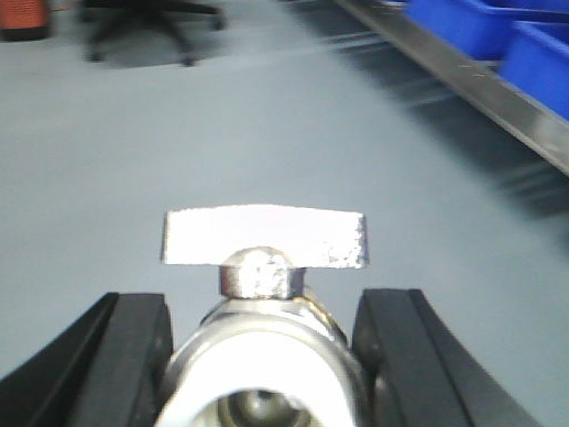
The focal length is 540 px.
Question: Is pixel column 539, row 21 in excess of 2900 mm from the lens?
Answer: no

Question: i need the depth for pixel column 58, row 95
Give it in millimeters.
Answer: Depth: 1930 mm.

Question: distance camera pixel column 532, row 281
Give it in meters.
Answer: I'd estimate 1.490 m.

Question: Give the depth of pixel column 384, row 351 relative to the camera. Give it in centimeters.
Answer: It's about 10.0 cm away.

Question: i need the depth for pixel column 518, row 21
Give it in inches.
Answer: 61.7 in from the camera.

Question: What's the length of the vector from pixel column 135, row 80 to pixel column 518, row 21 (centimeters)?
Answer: 133.2 cm or so.

